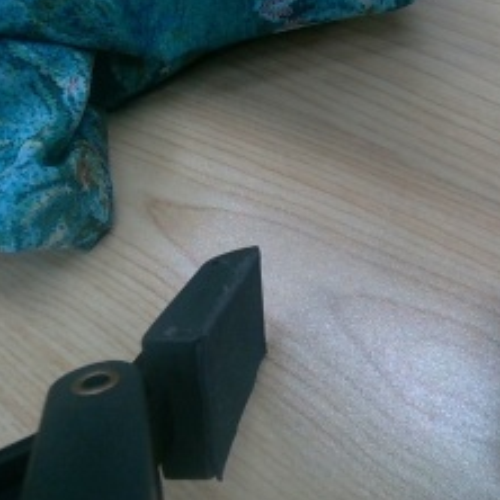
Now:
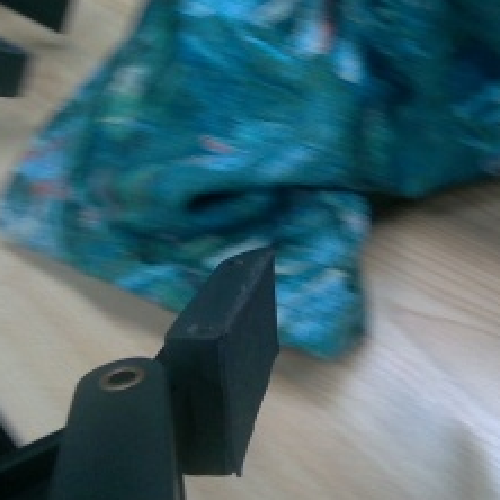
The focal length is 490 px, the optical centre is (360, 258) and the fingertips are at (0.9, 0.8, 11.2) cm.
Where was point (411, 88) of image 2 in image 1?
out of view
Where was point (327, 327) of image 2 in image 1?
[11, 213]
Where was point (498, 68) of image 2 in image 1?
out of view
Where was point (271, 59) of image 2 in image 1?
out of view
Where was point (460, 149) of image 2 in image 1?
out of view
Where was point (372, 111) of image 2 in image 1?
out of view
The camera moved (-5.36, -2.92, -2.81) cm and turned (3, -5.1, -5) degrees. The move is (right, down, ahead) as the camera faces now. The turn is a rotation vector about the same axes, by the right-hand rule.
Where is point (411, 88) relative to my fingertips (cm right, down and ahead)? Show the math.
In image 1: out of view, so can't triangulate
Depth ≈ 16.1 cm
Right of the camera = (x - centre x) × depth / focal length = (411 - 360) × 16.1 / 490 = 1.7 cm
Down from the camera = (y - centre y) × depth / focal length = (88 - 258) × 16.1 / 490 = -5.6 cm
From the fingertips = (right, down, depth) - fingertips = (1.7, -5.6, 16.1) - (0.9, 0.8, 11.2) = (0.8, -6.4, 4.9) cm
Between the fingers? no
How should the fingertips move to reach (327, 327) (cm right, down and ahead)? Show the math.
In image 1: (11, 213)
Lens distortion: small
Corrected for the turn = (11, 213) rotated by (-3, 5.1, 5) degrees = (78, 214)
Disparity in x = 78 - 327 = -249 px
Pixels from centre = 78 - 360 = -282 px
Depth = (focal length × move right - pixels from centre × move ahead) / disparity = (490 × (-5.36) - (-282) × (-2.81)) / (-249) = (-2626.4 - 792.42) / (-249) = -3418.82 / (-249) = 13.7 cm
Right of the camera = (x - centre x) × depth / focal length = (327 - 360) × 13.7 / 490 = -0.9 cm
Down from the camera = (y - centre y) × depth / focal length = (327 - 258) × 13.7 / 490 = 1.9 cm
From the fingertips = (right, down, depth) - fingertips = (-0.9, 1.9, 13.7) - (0.9, 0.8, 11.2) = (-1.8, 1.1, 2.5) cm
Between the fingers? no
